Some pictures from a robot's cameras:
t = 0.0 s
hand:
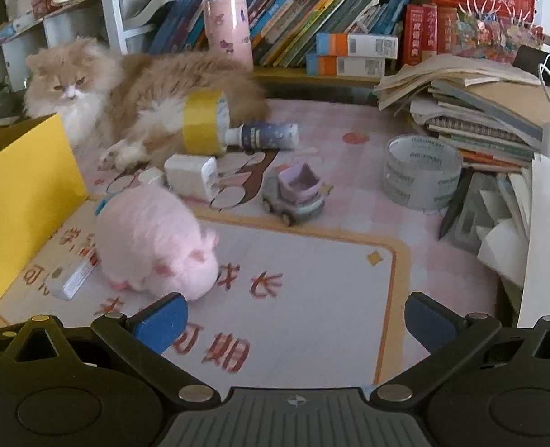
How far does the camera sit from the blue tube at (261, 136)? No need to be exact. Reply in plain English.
Depth: 0.43 metres.
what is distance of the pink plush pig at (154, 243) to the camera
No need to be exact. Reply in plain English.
0.22 metres.
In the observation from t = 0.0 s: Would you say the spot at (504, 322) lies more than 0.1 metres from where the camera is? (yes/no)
Yes
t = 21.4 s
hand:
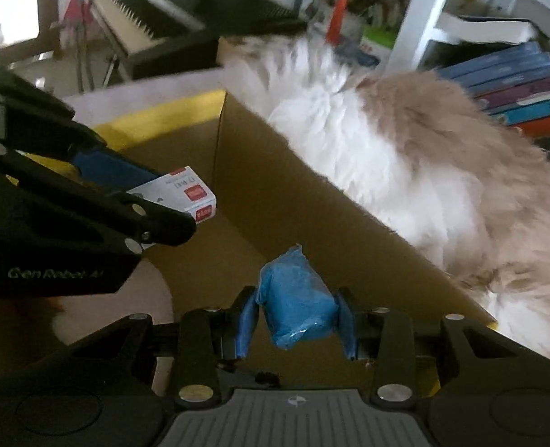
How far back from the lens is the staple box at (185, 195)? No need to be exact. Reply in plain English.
Close to 0.18 metres.
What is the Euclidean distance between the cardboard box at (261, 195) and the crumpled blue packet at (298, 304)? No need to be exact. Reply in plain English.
Roughly 0.14 metres in a straight line.
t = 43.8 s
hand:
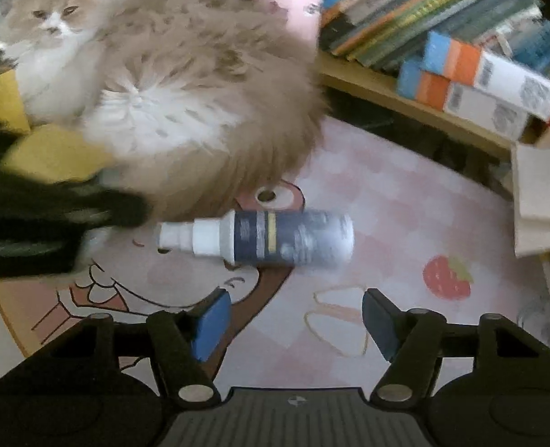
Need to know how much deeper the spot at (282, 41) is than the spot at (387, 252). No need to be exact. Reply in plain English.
Estimated 0.06 metres.
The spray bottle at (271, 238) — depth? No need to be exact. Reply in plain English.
Depth: 0.20 metres.
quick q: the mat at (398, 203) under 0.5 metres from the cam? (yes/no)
Yes
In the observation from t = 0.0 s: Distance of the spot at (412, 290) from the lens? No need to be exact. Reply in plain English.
Roughly 0.24 metres from the viewpoint.
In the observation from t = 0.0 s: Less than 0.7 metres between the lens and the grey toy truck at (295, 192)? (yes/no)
Yes
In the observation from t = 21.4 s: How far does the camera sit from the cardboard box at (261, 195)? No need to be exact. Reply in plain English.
The cardboard box at (261, 195) sits about 0.25 metres away.
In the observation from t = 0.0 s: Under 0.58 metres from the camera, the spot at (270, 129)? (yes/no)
Yes
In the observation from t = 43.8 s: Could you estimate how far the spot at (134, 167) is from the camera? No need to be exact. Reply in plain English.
Looks like 0.23 metres.
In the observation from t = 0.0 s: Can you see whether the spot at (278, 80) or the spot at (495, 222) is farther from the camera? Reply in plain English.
The farther one is the spot at (278, 80).
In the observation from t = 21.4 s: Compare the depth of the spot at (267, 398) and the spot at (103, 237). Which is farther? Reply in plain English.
The spot at (103, 237) is more distant.
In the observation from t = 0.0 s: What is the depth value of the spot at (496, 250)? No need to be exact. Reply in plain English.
Close to 0.22 metres.
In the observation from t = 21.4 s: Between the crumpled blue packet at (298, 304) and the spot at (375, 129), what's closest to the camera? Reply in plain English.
It looks like the crumpled blue packet at (298, 304) is nearer.
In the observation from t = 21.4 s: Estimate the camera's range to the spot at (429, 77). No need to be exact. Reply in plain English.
About 0.32 metres from the camera.
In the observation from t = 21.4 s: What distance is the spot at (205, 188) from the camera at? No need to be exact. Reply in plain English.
Roughly 0.18 metres from the viewpoint.
